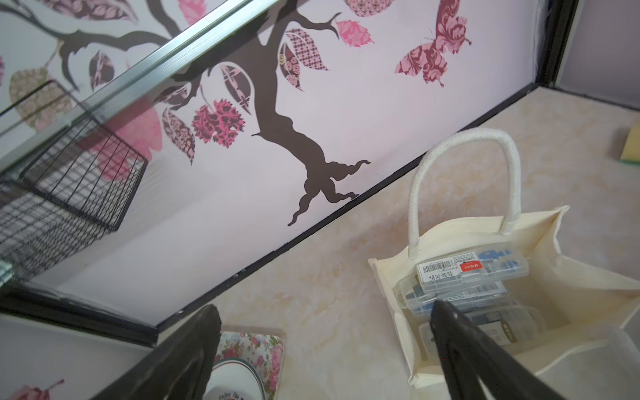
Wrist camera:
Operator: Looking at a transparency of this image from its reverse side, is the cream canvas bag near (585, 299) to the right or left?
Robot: Left
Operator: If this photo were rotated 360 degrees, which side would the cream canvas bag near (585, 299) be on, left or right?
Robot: Right
